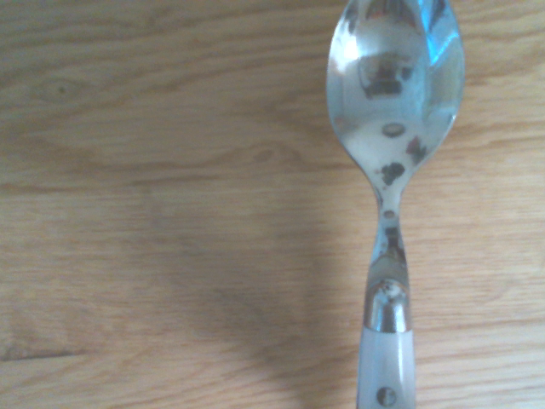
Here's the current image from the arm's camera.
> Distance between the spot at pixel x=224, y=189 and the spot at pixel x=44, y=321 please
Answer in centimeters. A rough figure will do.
7cm
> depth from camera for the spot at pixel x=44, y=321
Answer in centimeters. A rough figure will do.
17cm
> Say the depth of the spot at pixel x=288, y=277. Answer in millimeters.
169mm
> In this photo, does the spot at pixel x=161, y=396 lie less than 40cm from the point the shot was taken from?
Yes
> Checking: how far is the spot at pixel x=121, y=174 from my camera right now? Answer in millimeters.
165mm
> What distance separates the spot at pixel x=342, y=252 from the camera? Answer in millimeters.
169mm
